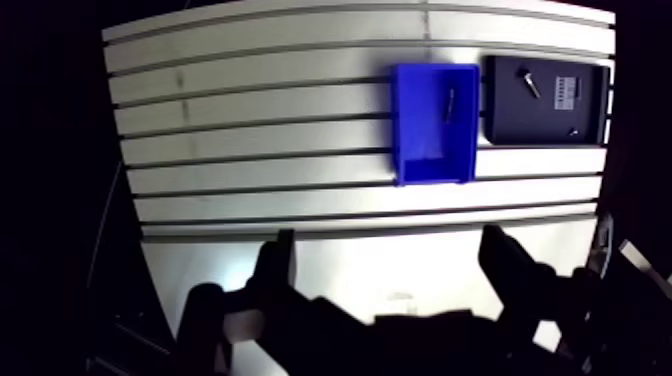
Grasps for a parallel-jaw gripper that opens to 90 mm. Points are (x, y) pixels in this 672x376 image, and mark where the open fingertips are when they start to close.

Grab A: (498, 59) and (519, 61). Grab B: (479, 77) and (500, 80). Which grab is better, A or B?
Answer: B

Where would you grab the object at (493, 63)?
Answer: [[476, 108], [501, 113]]

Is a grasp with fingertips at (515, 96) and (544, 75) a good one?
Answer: Yes

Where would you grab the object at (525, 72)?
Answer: [[521, 91], [538, 78]]

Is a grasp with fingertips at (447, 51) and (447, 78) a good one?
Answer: Yes

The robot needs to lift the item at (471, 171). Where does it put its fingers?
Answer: [[447, 129], [483, 144]]

